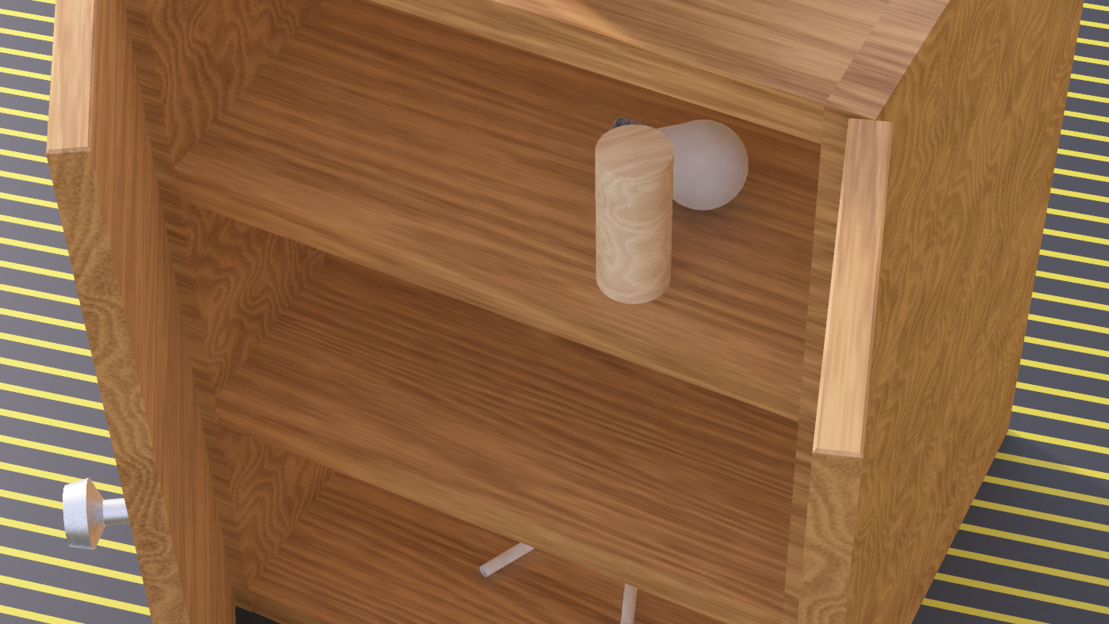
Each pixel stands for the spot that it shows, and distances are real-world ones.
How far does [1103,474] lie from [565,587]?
28.0 cm

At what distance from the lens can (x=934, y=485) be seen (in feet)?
3.601

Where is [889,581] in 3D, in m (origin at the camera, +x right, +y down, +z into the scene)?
(0.146, 0.117, 1.071)

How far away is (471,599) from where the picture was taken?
1157 millimetres

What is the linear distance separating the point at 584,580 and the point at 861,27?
42.8 cm

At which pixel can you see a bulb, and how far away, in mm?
(703, 162), 920 mm

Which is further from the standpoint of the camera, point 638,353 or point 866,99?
point 638,353

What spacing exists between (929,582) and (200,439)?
35.8 centimetres

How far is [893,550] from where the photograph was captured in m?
1.055

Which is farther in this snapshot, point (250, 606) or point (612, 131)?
point (250, 606)

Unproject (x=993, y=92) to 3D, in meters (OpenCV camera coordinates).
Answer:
(0.166, -0.083, 0.932)

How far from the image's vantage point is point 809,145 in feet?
3.179

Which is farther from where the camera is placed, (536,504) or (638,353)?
(536,504)

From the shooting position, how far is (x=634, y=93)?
99.2cm

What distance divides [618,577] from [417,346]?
0.146 m

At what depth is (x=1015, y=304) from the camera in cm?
113.8

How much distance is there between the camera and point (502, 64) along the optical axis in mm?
1006

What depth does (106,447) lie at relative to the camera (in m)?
1.249
